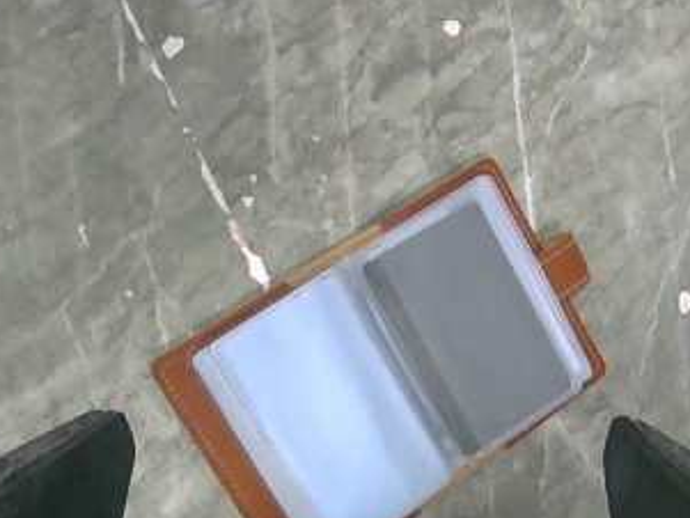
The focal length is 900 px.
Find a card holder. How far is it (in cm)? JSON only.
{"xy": [361, 388], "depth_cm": 33.2}
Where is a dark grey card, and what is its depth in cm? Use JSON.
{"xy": [487, 365], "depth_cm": 34.9}
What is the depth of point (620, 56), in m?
0.39
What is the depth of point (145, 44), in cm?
31.3
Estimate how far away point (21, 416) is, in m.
0.30
